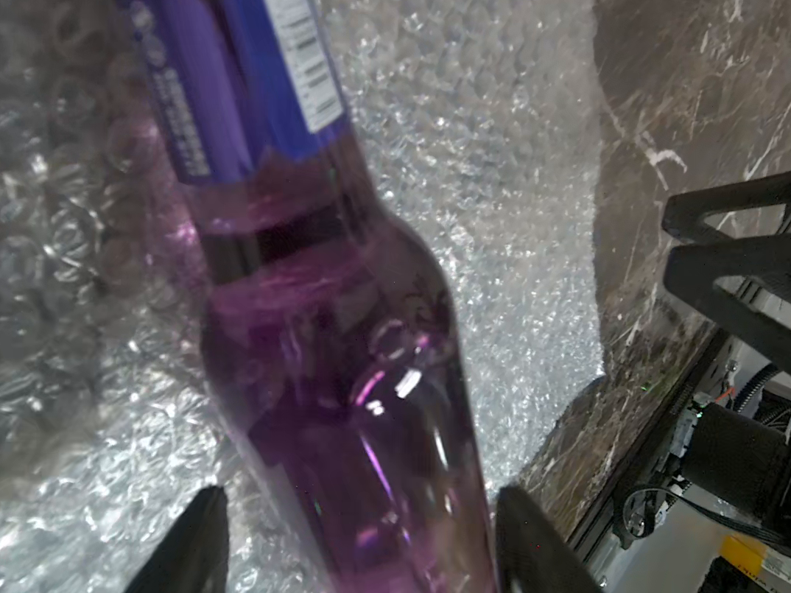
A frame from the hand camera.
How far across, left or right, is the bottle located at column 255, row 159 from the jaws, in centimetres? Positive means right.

-1.5

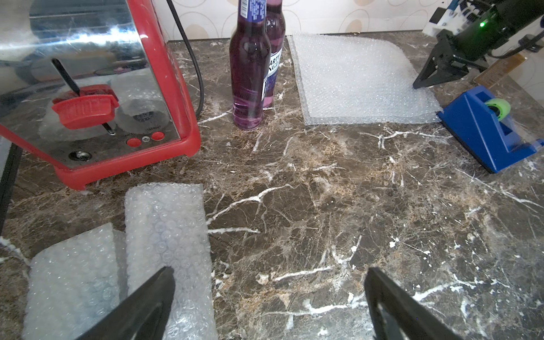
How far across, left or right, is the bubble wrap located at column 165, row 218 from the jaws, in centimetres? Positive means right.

-10.9

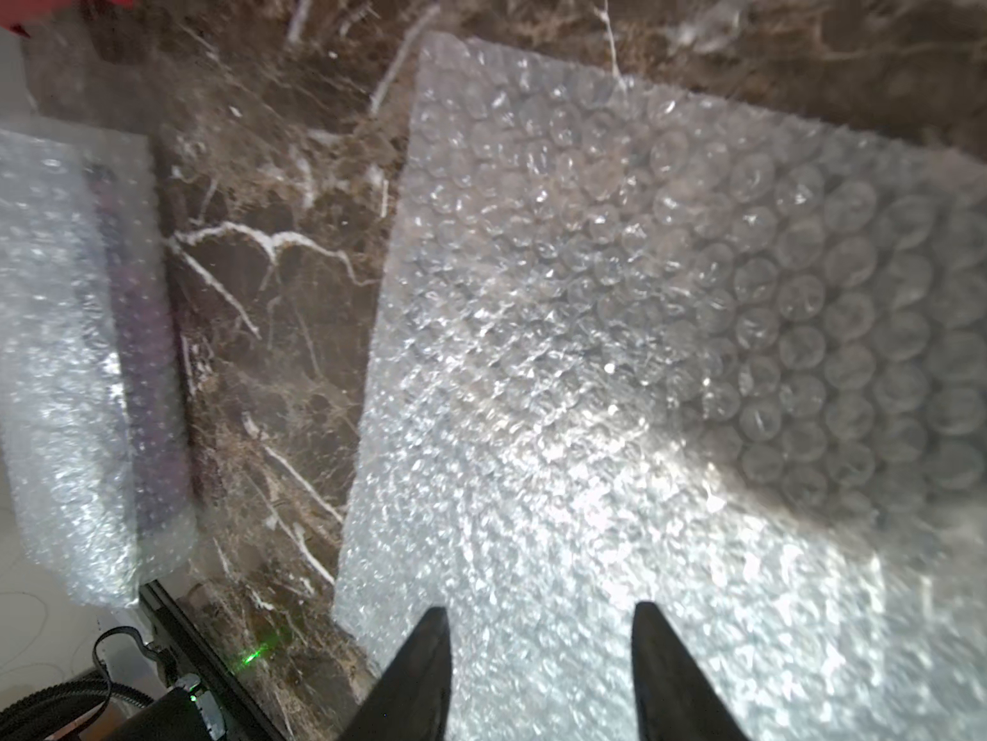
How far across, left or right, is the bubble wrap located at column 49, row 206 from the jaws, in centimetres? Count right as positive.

-22.5

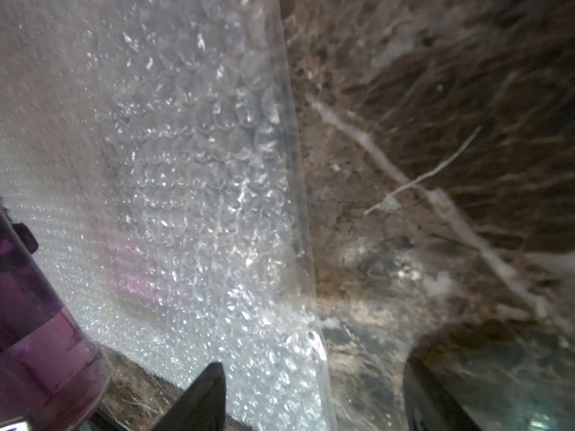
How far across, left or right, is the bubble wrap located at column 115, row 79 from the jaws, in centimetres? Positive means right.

-8.5

